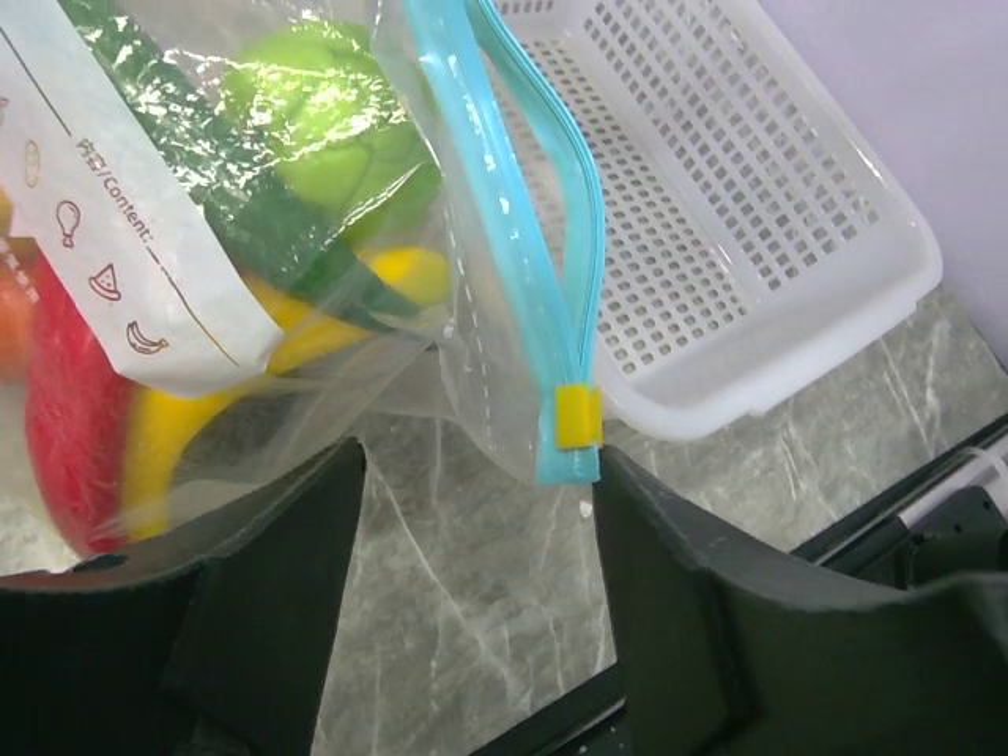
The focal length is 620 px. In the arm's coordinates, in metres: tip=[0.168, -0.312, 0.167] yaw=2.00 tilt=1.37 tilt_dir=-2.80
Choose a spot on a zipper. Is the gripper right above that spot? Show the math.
Zipper: at (555, 314)
Going straight down, the gripper lands at: (360, 562)
Error right in the image ≈ 0.007 m
Error up in the image ≈ 0.025 m
Image right, in the arm's axes = (cos(yaw), sin(yaw)) = (cos(2.00), sin(2.00)) = (-0.416, 0.909)
Image up, in the arm's axes = (-sin(yaw), cos(yaw)) = (-0.909, -0.416)
Move = error right × image right + error up × image up = 0.007 × (-0.416, 0.909) + 0.025 × (-0.909, -0.416) = (-0.026, -0.004) m
Target = tip + move = (0.168, -0.312) + (-0.026, -0.004) = (0.142, -0.316) m
Length of the move = √((-0.026)² + (-0.004)²) = 0.026 m
Lined up (within 0.02 m)? 0.026 ≥ 0.02, so no
